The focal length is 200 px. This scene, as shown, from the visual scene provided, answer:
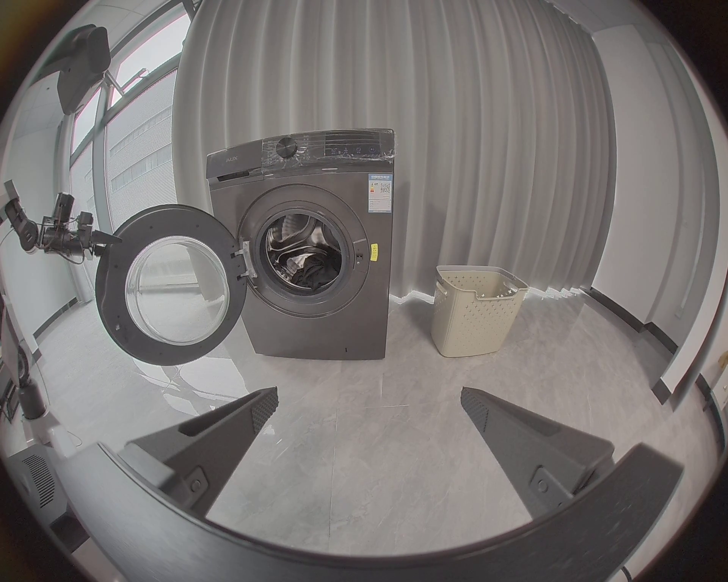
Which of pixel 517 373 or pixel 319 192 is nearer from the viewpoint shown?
pixel 319 192

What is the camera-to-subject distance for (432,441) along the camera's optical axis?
19.78 inches

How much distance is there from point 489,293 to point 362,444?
90.2 cm

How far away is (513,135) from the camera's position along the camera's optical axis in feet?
2.570

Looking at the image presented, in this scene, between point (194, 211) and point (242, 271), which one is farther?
point (242, 271)

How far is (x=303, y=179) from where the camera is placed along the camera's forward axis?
49.5 cm

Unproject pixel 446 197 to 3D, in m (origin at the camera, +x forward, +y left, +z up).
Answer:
(1.013, -0.474, 0.534)

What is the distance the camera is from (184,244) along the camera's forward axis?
417mm

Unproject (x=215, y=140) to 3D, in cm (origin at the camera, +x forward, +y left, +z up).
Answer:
(79.0, 85.5, 87.5)

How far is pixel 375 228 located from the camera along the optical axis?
1.852 feet

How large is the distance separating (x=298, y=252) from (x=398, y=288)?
2.423ft

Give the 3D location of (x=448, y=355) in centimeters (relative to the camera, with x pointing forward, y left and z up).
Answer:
(81.1, -37.5, -28.8)

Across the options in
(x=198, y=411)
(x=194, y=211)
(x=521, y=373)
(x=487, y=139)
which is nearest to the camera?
(x=194, y=211)

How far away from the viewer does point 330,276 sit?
0.748 m

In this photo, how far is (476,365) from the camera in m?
0.764

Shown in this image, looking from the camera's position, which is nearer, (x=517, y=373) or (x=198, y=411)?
(x=198, y=411)

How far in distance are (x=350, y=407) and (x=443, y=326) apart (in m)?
0.489

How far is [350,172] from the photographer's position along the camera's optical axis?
0.489 metres

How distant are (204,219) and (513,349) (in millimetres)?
1354

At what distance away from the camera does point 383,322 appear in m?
0.723

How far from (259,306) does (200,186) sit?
94.1 cm

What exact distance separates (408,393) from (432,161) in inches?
44.97

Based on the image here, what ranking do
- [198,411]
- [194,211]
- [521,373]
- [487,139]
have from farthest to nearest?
[487,139], [521,373], [198,411], [194,211]
